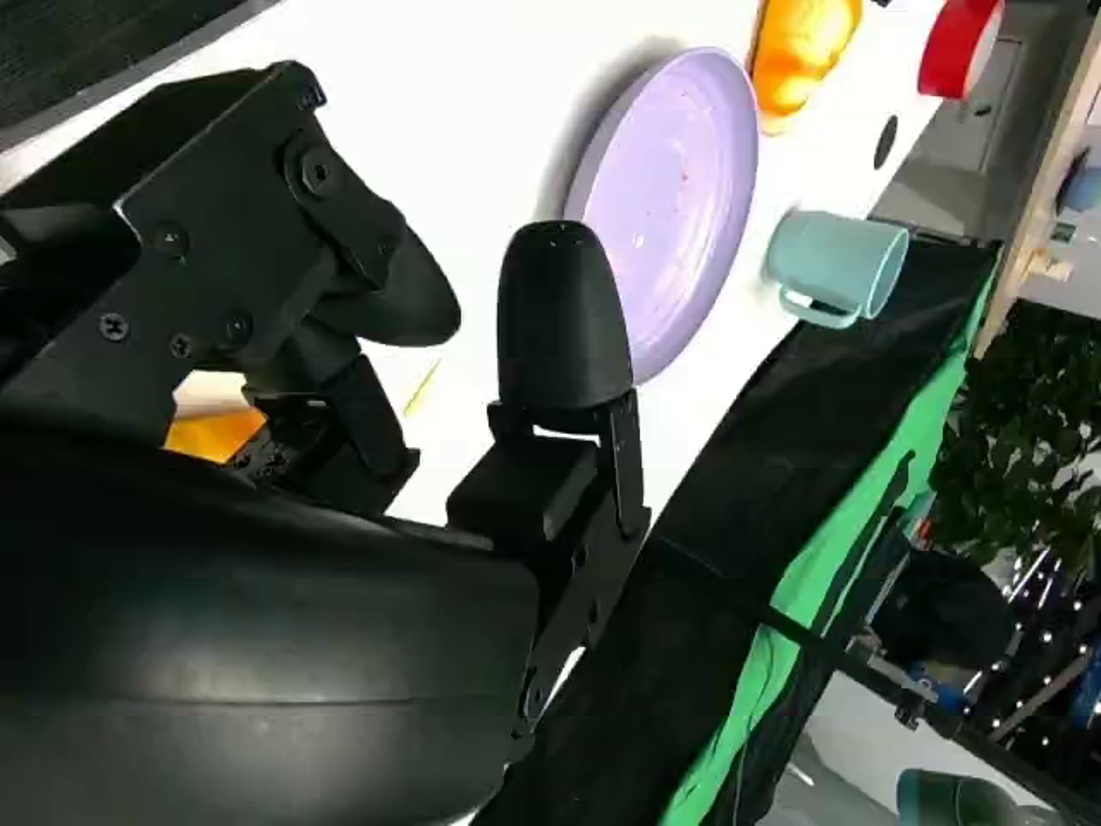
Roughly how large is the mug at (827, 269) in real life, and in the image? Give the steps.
Real span ≈ 11.4 cm
Endpoints: (766, 257), (895, 283)
Apparent span = √((895 − 766)² + (283 − 257)²) = 132 px
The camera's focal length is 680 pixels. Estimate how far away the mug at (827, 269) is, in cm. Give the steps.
Distance from the camera = focal length × real span ÷ apparent span = 680 × 11.4 ÷ 132 = 58.7 cm
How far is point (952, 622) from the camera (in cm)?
274.7
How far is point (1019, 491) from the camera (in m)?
3.561
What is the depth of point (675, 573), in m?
0.888
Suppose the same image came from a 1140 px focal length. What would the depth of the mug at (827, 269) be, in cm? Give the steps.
Distance from the camera = focal length × real span ÷ apparent span = 1140 × 11.4 ÷ 132 = 98.5 cm
